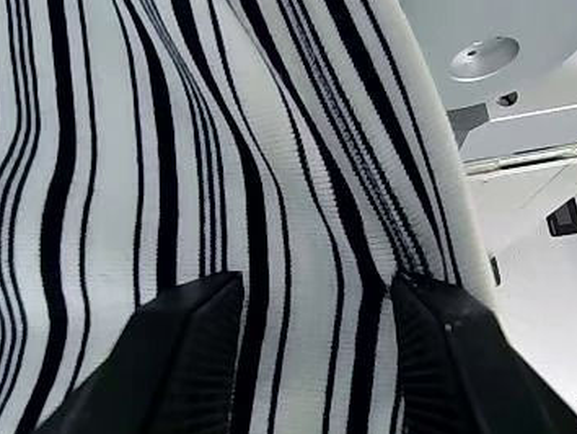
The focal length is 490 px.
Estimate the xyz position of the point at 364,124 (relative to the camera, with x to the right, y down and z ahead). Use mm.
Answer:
(15, -18, 100)

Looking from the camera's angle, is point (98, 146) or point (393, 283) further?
point (98, 146)

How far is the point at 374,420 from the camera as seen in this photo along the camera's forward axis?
0.304 ft

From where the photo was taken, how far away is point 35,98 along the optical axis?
12.8 centimetres

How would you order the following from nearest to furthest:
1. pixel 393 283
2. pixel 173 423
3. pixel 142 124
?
pixel 173 423
pixel 393 283
pixel 142 124

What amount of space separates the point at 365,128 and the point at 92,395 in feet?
0.225

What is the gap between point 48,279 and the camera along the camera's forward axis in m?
0.113

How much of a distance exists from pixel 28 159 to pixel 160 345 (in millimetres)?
78

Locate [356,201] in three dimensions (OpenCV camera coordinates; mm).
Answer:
(14, -3, 103)

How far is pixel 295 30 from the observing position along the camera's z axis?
0.360 ft

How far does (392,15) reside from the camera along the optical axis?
0.099 metres

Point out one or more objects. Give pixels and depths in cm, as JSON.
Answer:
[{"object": "striped cloth", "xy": [52, 170], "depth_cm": 12.3}]

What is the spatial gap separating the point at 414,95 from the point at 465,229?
28 mm

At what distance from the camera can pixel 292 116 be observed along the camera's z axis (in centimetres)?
10.9

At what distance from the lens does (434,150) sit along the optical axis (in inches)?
3.71

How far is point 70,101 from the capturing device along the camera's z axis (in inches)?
4.95

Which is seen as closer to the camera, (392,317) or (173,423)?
(173,423)
